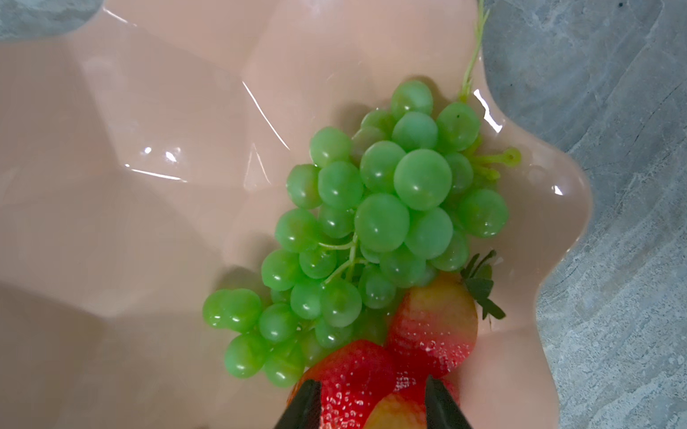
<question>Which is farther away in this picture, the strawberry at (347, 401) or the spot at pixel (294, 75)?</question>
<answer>spot at pixel (294, 75)</answer>
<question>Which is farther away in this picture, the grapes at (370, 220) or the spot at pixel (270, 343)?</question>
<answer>spot at pixel (270, 343)</answer>
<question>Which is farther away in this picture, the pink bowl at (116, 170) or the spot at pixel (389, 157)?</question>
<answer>pink bowl at (116, 170)</answer>
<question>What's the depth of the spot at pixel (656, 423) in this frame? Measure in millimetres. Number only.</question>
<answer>190</answer>
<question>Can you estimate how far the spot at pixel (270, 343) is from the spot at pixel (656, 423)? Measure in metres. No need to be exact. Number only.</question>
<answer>0.27</answer>
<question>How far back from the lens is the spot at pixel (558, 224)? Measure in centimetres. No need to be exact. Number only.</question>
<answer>12</answer>
